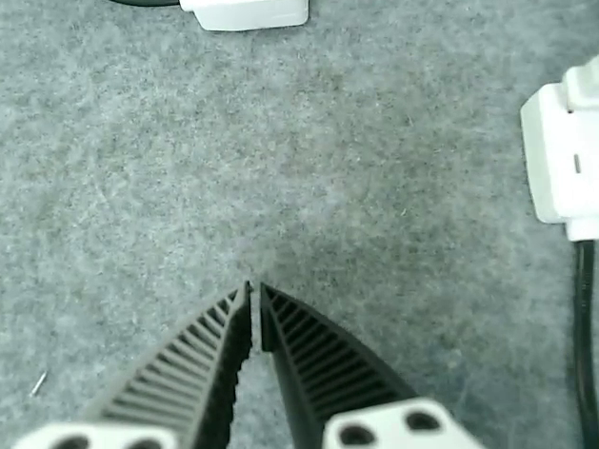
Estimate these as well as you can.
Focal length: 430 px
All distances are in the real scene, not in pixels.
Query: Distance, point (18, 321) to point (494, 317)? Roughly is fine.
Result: 183 millimetres
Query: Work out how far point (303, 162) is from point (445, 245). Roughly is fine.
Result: 66 millimetres
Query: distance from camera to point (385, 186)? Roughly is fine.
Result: 173 millimetres
